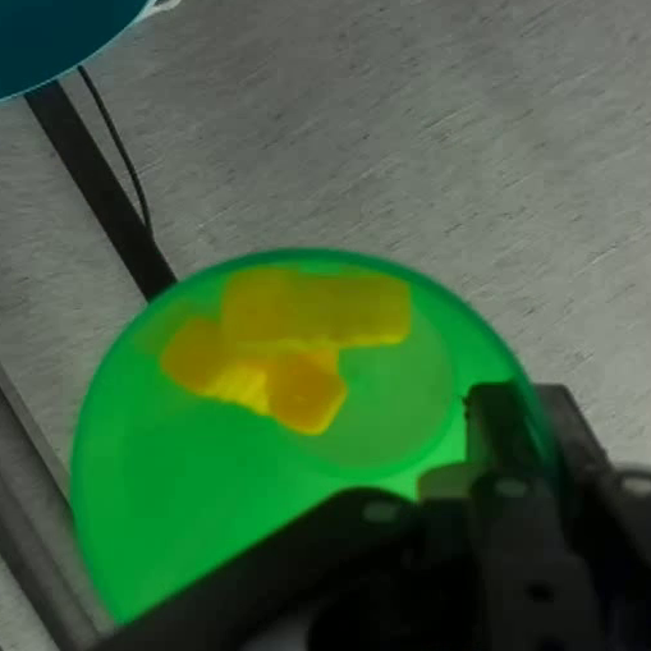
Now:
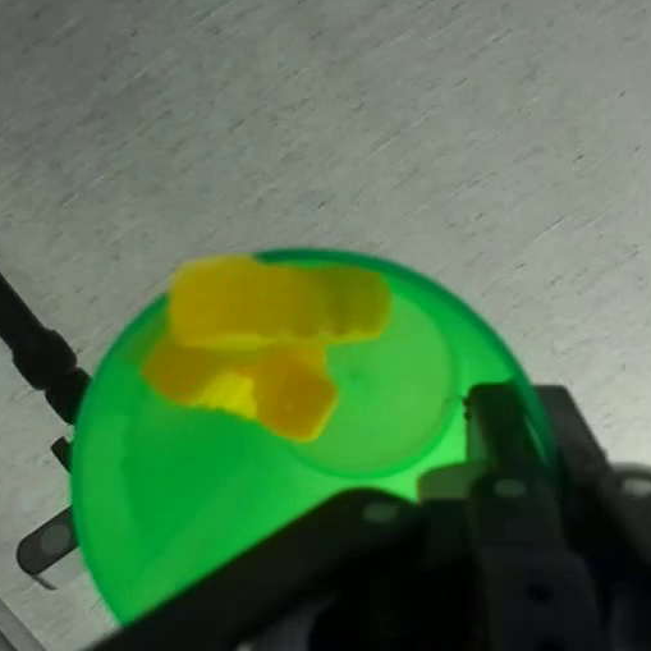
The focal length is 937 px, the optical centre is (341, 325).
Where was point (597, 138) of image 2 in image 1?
out of view
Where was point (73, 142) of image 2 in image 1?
[299, 234]
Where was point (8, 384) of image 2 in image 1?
hidden
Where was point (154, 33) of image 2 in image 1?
[384, 138]
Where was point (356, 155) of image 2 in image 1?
[570, 265]
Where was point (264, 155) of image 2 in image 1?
[478, 258]
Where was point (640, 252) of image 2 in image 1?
out of view
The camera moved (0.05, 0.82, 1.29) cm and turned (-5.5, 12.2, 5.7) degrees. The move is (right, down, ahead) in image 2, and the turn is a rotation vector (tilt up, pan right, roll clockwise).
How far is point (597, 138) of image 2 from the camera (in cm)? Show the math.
In image 1: out of view, so can't triangulate
Estimated depth ~ 121.1 cm
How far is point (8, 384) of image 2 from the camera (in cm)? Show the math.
In image 1: hidden, so can't triangulate
Estimated depth ~ 100.2 cm
